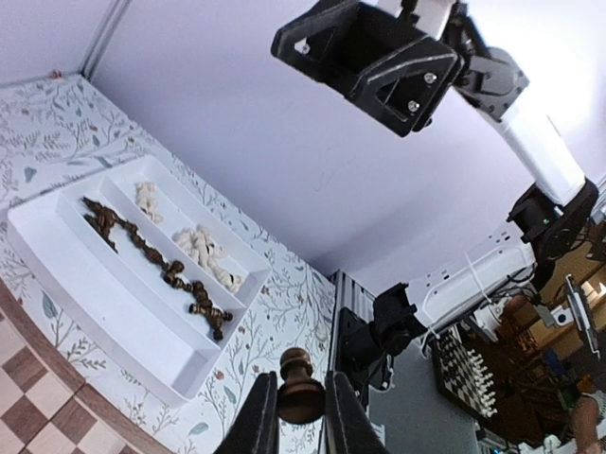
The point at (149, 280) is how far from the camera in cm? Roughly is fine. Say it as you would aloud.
Thirty-five centimetres.

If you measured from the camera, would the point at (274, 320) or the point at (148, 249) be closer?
The point at (148, 249).

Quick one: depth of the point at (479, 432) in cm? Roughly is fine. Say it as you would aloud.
Sixty centimetres.

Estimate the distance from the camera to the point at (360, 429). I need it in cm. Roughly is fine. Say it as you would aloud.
Six centimetres.

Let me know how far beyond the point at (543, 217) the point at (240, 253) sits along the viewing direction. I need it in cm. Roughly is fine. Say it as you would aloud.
Fourteen centimetres.

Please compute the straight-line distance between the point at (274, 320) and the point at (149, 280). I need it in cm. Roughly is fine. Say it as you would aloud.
Nineteen centimetres.

